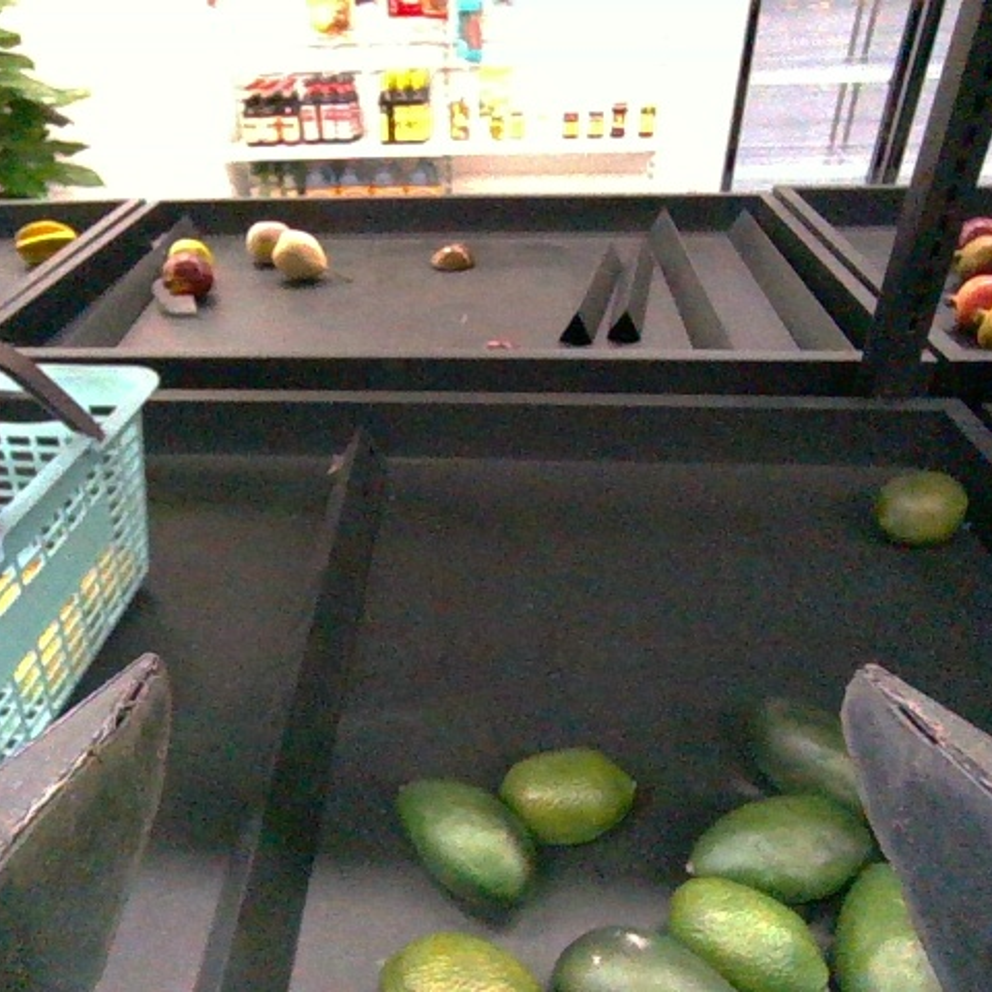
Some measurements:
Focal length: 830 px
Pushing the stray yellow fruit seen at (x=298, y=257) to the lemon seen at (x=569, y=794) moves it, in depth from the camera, closer
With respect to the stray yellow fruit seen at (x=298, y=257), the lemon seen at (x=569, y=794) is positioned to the right in the frame.
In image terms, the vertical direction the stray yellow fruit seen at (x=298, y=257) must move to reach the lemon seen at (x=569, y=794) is down.
